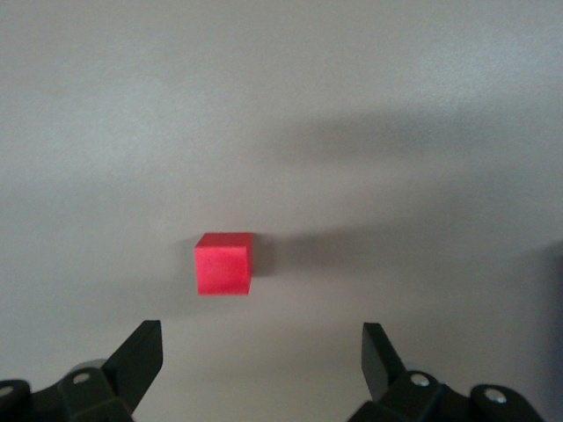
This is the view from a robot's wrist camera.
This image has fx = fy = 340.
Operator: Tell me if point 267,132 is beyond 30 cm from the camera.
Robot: nope
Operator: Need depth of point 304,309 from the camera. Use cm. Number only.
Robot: 26.6
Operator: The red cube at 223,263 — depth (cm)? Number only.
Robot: 21.3
